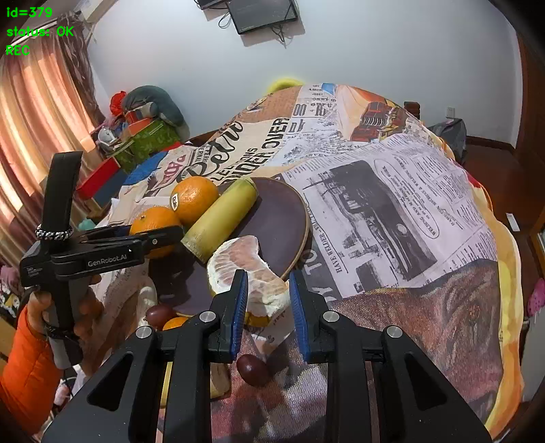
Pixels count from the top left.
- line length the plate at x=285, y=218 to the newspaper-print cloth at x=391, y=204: 12.1 centimeters.
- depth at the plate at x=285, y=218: 21.5 centimeters.
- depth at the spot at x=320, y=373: 11.5 centimeters.
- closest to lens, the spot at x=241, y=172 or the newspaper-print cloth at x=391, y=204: The newspaper-print cloth at x=391, y=204.
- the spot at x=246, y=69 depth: 116.4 centimeters.
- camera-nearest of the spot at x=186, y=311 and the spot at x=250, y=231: The spot at x=186, y=311.
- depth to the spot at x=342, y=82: 110.1 centimeters.
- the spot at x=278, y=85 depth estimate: 120.7 centimeters.
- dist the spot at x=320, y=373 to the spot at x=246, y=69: 159.3 centimeters.
